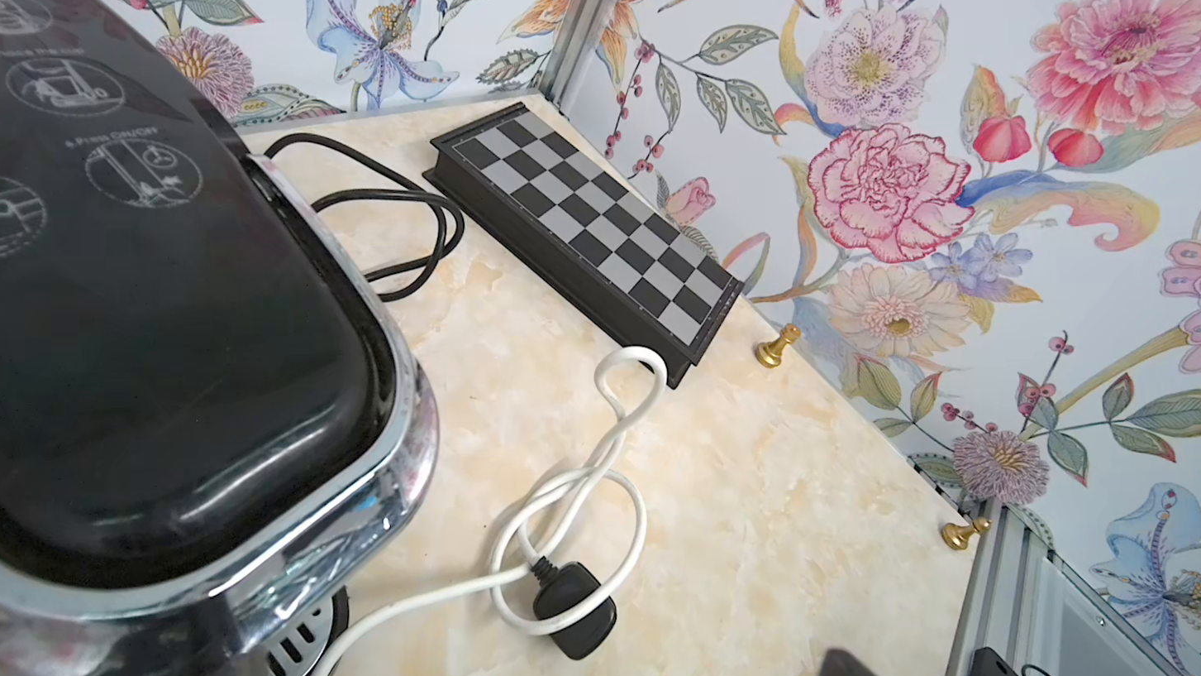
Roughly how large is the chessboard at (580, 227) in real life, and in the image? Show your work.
Actual span ≈ 31.3 cm
Endpoints: (463, 127), (711, 339)
Apparent span = √((711 - 463)² + (339 - 127)²) = 326 px
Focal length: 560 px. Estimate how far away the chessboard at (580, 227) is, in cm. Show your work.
Depth = focal length × actual span / apparent span = 560 × 31.3 / 326 = 53.8 cm
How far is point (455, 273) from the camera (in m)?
0.494
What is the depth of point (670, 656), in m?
0.371
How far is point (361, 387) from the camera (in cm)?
12.8
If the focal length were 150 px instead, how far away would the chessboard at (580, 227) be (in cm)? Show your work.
Depth = focal length × actual span / apparent span = 150 × 31.3 / 326 = 14.4 cm
